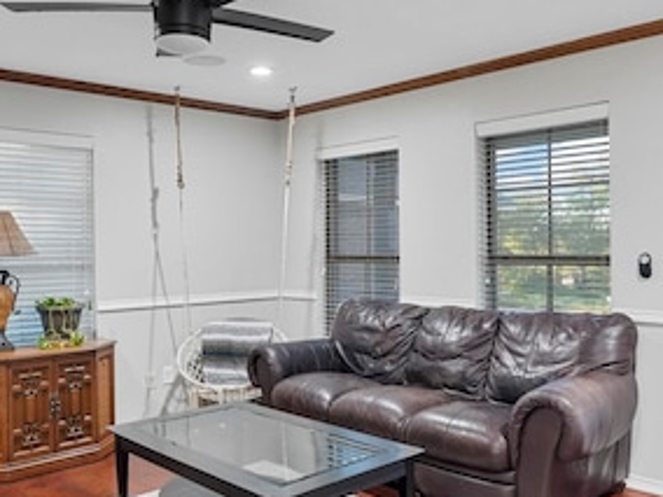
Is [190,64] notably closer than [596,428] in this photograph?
No

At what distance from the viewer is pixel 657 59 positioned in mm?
3644

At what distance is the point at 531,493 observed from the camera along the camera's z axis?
3118mm

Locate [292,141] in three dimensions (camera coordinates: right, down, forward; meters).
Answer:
(-0.32, -0.92, 5.92)

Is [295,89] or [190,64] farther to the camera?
[295,89]

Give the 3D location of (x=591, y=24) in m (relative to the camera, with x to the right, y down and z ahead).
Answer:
(1.38, -1.19, 3.63)

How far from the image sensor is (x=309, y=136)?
5800 millimetres

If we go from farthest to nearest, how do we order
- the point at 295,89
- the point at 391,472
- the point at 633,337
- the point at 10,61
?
the point at 295,89 → the point at 10,61 → the point at 633,337 → the point at 391,472

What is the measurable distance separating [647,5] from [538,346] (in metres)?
1.82

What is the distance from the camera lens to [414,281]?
16.3ft

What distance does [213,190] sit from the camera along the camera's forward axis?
5.63 m

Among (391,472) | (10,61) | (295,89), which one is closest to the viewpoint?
(391,472)

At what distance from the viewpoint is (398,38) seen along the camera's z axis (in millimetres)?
3877

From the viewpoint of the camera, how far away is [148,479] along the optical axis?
4054mm

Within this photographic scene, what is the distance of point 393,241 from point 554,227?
138cm

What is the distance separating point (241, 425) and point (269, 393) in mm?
1071

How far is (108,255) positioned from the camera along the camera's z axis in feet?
16.4

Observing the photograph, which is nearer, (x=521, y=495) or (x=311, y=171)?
(x=521, y=495)

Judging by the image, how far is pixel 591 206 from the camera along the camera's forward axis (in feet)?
13.2

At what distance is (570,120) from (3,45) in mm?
3256

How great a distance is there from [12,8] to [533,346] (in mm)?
2945

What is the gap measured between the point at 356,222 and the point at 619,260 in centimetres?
225

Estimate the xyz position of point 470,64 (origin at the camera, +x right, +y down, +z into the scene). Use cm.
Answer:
(90, -119, 445)
